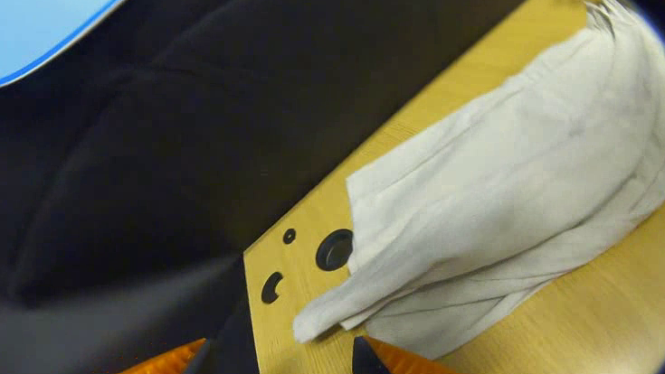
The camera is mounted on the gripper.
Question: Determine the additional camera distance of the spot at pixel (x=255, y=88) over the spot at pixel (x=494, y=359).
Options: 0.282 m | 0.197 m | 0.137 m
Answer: 0.137 m

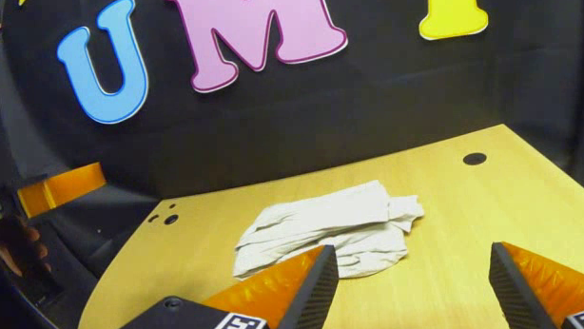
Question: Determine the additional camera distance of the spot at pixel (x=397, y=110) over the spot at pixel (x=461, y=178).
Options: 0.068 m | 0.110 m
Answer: 0.110 m

